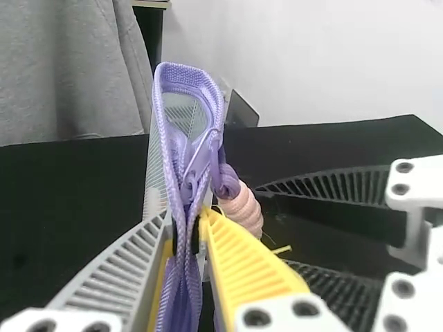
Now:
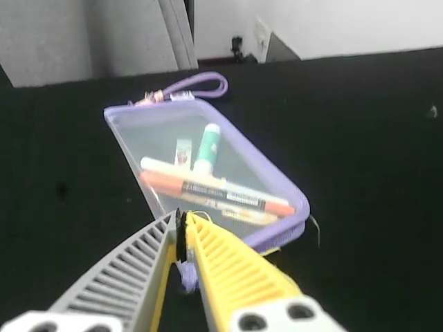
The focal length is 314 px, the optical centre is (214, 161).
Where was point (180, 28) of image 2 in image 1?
[146, 92]
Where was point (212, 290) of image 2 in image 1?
on the gripper
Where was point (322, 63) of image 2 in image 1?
[275, 128]
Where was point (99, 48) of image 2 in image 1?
[66, 108]
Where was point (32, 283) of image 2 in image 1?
out of view
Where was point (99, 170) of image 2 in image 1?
[58, 234]
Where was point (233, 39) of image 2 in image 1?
hidden
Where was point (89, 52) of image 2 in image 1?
[56, 112]
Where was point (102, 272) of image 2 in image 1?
on the gripper
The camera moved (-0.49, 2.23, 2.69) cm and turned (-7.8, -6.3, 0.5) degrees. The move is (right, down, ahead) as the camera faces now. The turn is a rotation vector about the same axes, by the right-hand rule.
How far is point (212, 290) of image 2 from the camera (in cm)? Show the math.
Same point in image 1: it moves with the camera, so can't triangulate
Depth by eye: about 9.0 cm
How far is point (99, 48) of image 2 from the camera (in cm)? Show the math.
Same point in image 1: (66, 108)
Lens distortion: small
Corrected for the turn = (66, 108) rotated by (7.8, 6.3, -0.5) degrees = (102, 67)
Parallax in y = 67 - 48 = 19 px
Pixels from centre = 67 - 161 = -94 px
Depth = (focal length * move down - pixels from centre * move ahead) / parallax = (314 * 2.23 - (-94) * 2.69) / 19 = (700.22 - (-252.86)) / 19 = 953.08 / 19 = 50.2 cm
